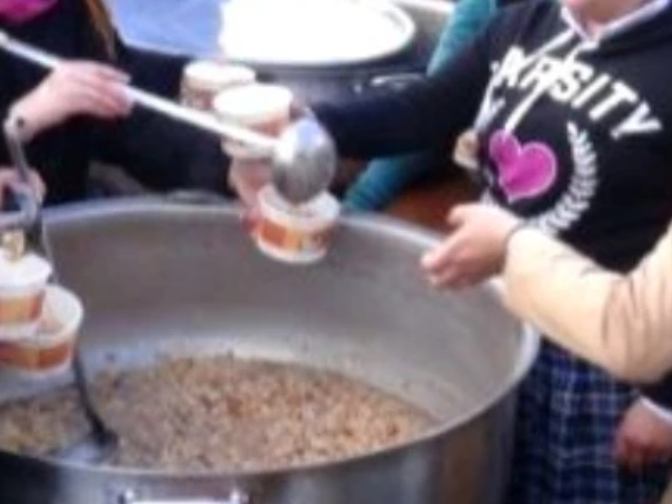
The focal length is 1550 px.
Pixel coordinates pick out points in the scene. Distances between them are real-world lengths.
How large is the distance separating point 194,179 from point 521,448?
0.59 meters

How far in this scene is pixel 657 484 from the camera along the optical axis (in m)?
2.21

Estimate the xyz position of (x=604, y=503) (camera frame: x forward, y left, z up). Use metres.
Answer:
(2.16, -0.37, -0.35)

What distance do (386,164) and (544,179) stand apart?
50 cm

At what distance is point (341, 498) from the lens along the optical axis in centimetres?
137

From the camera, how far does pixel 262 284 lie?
6.61 ft

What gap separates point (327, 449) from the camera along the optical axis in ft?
5.95

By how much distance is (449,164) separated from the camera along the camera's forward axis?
2620 mm

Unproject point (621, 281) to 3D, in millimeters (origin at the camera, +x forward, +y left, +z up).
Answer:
(1607, -290, -30)

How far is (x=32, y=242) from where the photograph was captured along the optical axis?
1709mm

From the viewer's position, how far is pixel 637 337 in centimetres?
156

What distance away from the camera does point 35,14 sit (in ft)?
6.90

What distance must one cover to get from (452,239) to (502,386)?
20cm

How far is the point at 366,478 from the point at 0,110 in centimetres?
88

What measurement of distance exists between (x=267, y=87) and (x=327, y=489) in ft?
2.24

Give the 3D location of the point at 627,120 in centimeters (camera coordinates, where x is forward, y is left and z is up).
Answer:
(204, -38, 17)

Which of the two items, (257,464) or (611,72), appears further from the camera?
(611,72)

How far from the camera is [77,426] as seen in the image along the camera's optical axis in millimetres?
1790

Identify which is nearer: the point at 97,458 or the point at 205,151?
the point at 97,458

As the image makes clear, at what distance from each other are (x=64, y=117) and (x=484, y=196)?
0.70m
